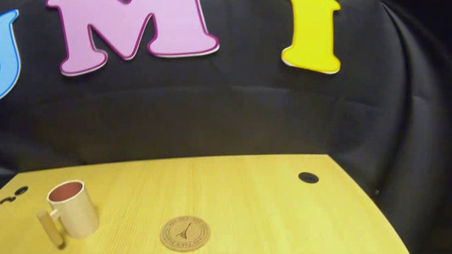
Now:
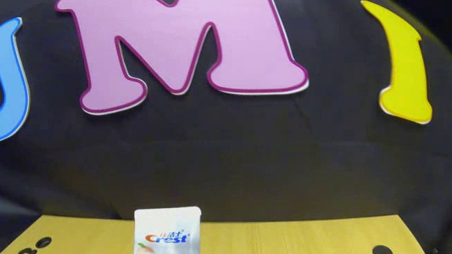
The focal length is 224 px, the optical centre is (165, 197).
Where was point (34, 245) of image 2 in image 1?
[13, 194]
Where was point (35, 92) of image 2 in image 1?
[25, 63]
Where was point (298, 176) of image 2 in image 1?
[221, 115]
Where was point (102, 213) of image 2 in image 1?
[71, 161]
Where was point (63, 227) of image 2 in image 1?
[37, 177]
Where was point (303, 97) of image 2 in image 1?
[216, 56]
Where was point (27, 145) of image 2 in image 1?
[12, 104]
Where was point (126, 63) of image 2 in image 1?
[94, 41]
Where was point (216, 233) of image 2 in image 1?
[163, 166]
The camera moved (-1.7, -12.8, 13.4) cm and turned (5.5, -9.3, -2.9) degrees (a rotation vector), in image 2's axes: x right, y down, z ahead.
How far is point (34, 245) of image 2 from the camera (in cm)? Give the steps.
Match in image 1: (13, 194)
Lens distortion: too large to triangulate
Depth ≈ 54.8 cm
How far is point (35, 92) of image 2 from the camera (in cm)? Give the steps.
Match in image 1: (25, 63)
Lens distortion: too large to triangulate
Depth ≈ 32.7 cm
